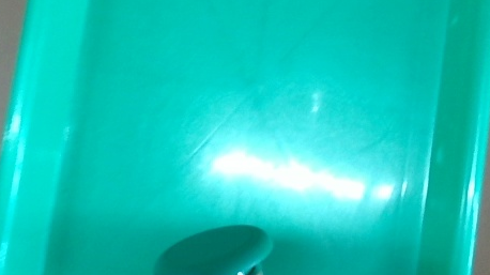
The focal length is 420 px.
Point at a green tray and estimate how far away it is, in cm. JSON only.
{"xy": [282, 79], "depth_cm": 24.2}
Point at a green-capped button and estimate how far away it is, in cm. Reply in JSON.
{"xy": [209, 261], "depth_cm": 13.9}
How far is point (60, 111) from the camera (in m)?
0.24
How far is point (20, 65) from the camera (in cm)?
21.9
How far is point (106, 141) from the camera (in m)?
0.24
